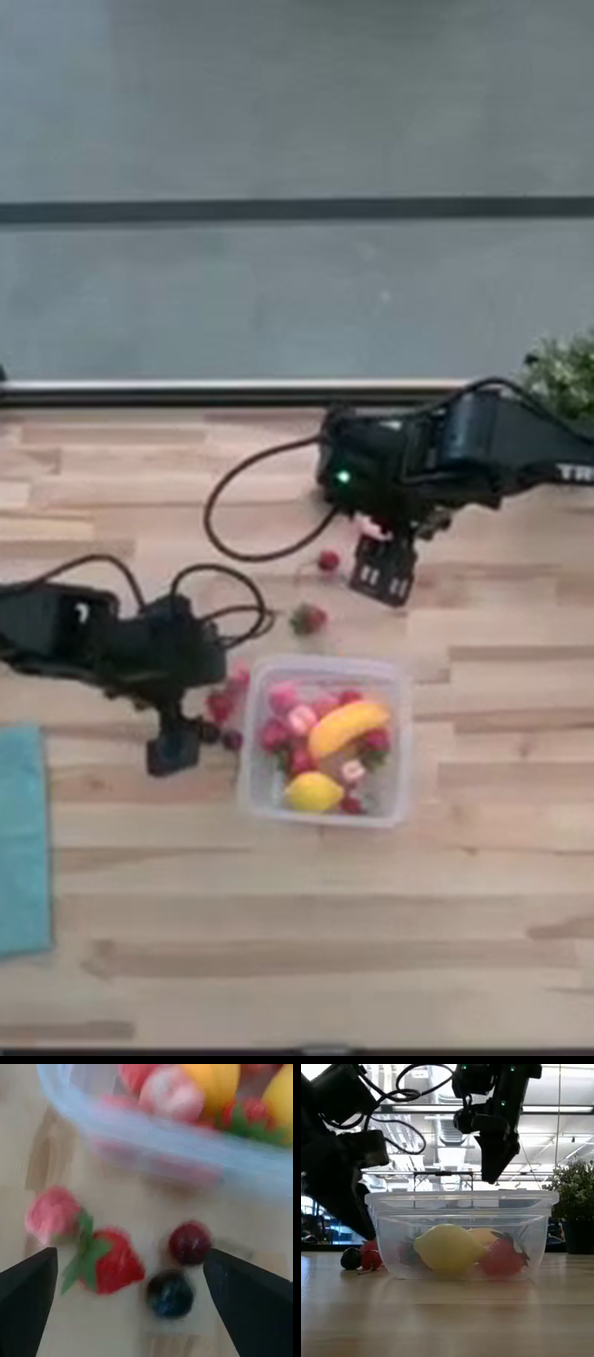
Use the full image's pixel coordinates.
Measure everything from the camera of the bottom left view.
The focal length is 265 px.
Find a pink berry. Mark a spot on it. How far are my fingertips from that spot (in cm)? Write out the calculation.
Where the fingertips would meet: pixel (132, 1259), depth ≈ 11.0 cm
Pink berry: pixel (54, 1215), depth ≈ 12.5 cm
Forward = object depth - fingertip depth = 12.5 - 11.0 = 1.5 cm
Right of the fingertips ≈ -3.5 cm
Down from the fingertips ≈ -1.8 cm
Straight-line distance = sqrt(forward^2 + right^2 + down^2) = sqrt(1.5^2 + (-3.5)^2 + (-1.8)^2) = 4.2 cm
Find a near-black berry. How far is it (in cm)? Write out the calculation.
Location: (170, 1294)
Edge pixels: (169, 1270), (169, 1318)
Apparent size = 1318 - 1270 = 48 px
True size ≈ 2.3 cm
Distance from the camera = focal length * true size / apparent size = 265 * 2.3 / 48 = 12.7 cm
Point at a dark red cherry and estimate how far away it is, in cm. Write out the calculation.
Location: (189, 1242)
Edge pixels: (178, 1263), (199, 1223)
Apparent size = sqrt((199 - 178)^2 + (1263 - 1223)^2) = 45 px
True size ≈ 2.3 cm
Distance from the camera = focal length * true size / apparent size = 265 * 2.3 / 45 = 13.5 cm
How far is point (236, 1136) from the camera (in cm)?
13.4
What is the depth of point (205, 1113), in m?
0.14
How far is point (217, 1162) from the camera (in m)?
0.09
